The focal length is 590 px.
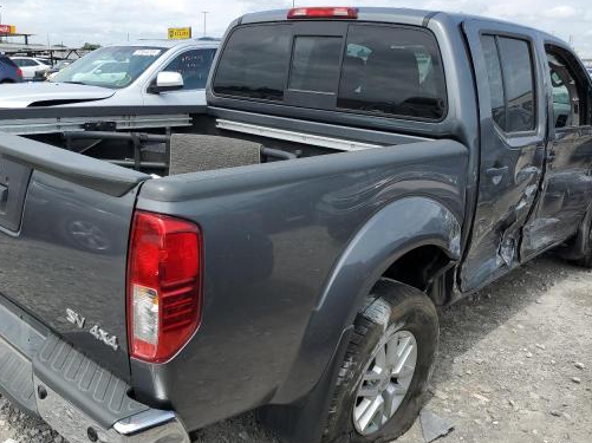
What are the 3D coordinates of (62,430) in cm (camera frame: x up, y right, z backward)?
(-67, -75, -187)

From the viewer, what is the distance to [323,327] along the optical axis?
7.09 ft

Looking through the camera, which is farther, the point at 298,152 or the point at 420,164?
the point at 298,152

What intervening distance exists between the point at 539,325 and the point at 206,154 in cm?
266

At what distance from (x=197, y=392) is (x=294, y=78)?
87.8 inches

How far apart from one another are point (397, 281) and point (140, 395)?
1.37m

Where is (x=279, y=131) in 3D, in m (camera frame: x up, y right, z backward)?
(0.55, -0.10, -3.63)

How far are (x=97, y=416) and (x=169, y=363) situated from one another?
0.27 metres

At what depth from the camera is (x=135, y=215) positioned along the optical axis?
5.51ft

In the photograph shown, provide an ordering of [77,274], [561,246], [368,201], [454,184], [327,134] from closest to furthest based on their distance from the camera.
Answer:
[77,274] < [368,201] < [454,184] < [327,134] < [561,246]

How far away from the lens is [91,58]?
7.65 metres

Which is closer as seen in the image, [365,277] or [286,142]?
[365,277]

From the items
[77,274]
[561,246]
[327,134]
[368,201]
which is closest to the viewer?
[77,274]

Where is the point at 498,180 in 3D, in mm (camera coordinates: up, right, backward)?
(217, 1061, -3167)

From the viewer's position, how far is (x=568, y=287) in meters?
4.94

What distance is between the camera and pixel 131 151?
3948 millimetres

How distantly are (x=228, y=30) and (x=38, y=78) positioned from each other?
671 inches

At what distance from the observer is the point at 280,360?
6.78ft

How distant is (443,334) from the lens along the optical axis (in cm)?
396

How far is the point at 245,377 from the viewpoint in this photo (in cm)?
197

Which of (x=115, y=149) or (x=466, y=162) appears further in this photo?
(x=115, y=149)

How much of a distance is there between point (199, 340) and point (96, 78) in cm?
603

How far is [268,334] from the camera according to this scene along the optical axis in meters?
1.97
